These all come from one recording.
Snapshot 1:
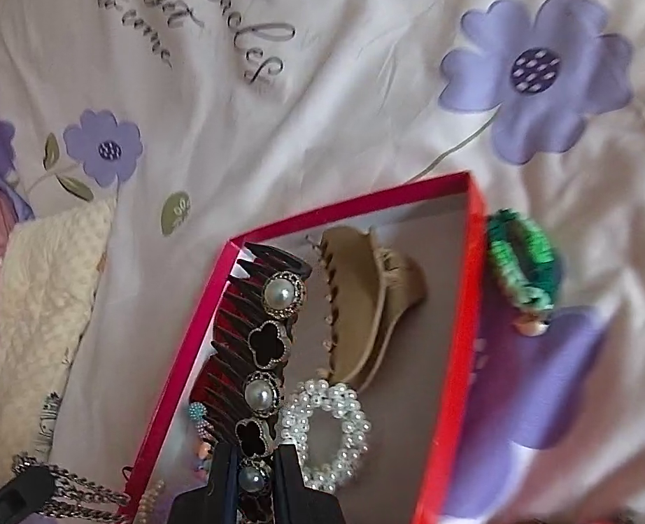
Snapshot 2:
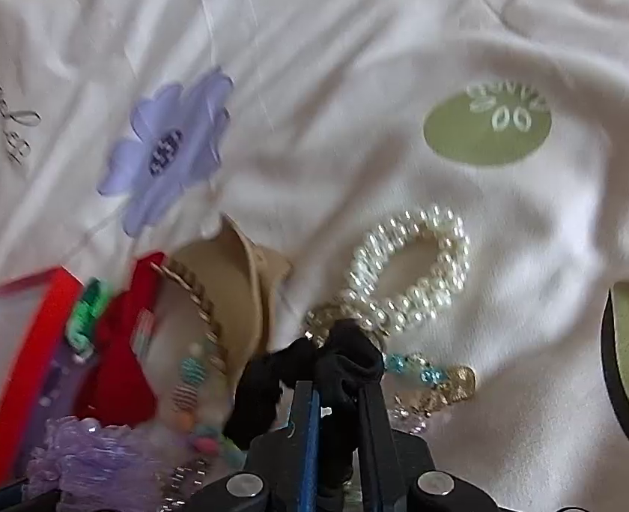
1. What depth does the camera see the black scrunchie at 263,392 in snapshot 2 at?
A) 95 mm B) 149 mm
B) 149 mm
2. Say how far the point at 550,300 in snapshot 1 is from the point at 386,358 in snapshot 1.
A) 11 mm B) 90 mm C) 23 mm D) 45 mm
B) 90 mm
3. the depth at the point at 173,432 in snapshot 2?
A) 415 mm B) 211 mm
B) 211 mm
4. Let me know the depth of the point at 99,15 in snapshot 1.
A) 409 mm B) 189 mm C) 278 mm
A) 409 mm
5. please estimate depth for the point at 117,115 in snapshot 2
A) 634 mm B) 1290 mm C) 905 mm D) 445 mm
D) 445 mm
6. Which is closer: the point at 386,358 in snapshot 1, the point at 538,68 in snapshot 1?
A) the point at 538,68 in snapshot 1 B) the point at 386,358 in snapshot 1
B) the point at 386,358 in snapshot 1
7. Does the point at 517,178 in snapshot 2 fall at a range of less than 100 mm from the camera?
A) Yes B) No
B) No
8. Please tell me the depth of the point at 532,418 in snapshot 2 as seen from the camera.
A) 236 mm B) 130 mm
B) 130 mm
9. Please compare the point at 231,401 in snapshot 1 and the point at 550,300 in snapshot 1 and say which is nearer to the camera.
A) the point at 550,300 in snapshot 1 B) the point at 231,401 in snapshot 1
B) the point at 231,401 in snapshot 1
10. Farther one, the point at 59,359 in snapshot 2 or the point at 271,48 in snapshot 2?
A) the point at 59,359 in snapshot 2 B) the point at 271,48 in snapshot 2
B) the point at 271,48 in snapshot 2
